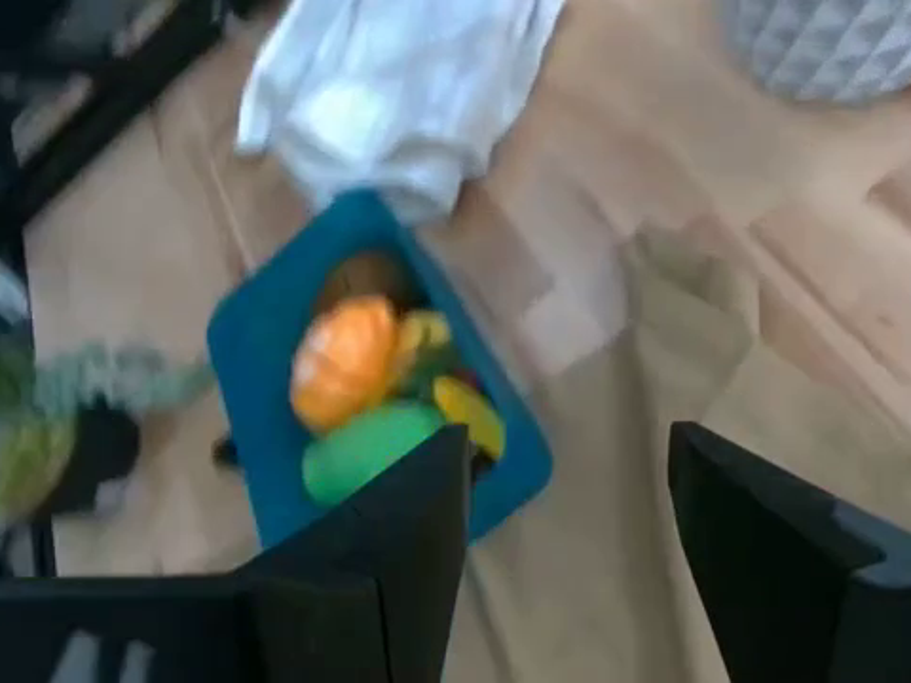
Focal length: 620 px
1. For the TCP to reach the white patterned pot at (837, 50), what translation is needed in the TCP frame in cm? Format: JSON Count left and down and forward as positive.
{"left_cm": -12.6, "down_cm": -8.1, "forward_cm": 19.4}
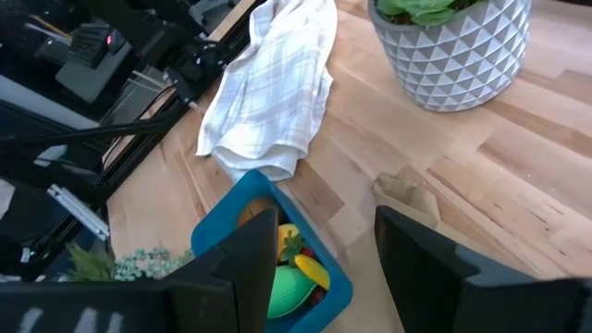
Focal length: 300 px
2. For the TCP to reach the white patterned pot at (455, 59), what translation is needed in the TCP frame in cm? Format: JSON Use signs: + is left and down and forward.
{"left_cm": -12.4, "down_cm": -5.2, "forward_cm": 18.2}
